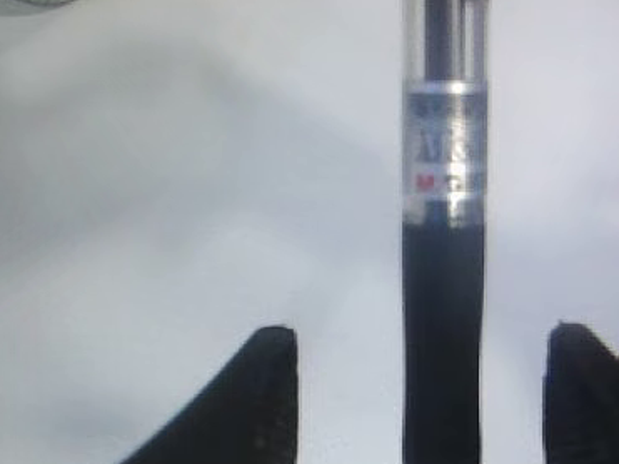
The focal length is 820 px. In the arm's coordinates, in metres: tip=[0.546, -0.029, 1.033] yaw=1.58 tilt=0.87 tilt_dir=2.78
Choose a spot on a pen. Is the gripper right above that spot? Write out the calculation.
Pen: pixel (442, 296)
Going straight down, the gripper lands at: (423, 384)
Error right in the image: about -0.008 m, after correcting for the viewing angle (in raw pixels, the point is right of the landing spot)
Error up in the image: about 0.007 m
Image right, in the arm's axes = (cos(yaw), sin(yaw)) = (cos(1.58), sin(1.58)) = (-0.009, 1.000)
Image up, in the arm's axes = (-sin(yaw), cos(yaw)) = (-1.000, -0.009)
Move = error right * image right + error up * image up = -0.008 * (-0.009, 1.000) + 0.007 * (-1.000, -0.009) = (-0.007, -0.008) m
Target = tip + move = (0.546, -0.029) + (-0.007, -0.008) = (0.539, -0.037) m
Length of the move = sqrt((-0.007)^2 + (-0.008)^2) = 0.011 m
Lined up (within 0.02 m)? 0.011 < 0.02, so yes
